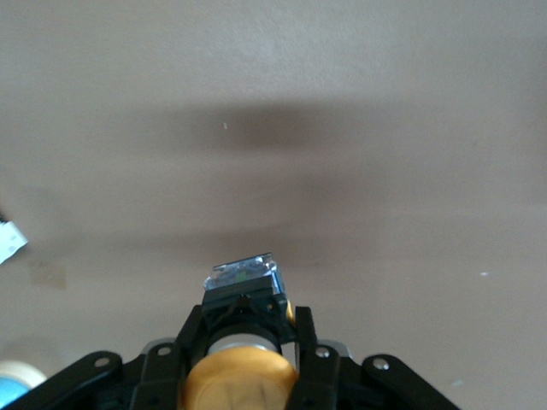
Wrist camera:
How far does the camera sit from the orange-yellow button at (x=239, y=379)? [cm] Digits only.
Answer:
10.2
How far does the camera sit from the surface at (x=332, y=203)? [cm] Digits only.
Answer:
24.1
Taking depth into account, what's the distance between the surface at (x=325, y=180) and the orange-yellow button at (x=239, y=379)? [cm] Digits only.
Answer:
15.8
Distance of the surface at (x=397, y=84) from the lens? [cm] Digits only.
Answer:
21.2
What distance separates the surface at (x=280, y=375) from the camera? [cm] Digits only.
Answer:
10.5
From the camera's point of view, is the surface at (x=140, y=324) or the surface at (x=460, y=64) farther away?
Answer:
surface at (x=140, y=324)
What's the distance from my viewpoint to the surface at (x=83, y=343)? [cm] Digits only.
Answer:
29.0
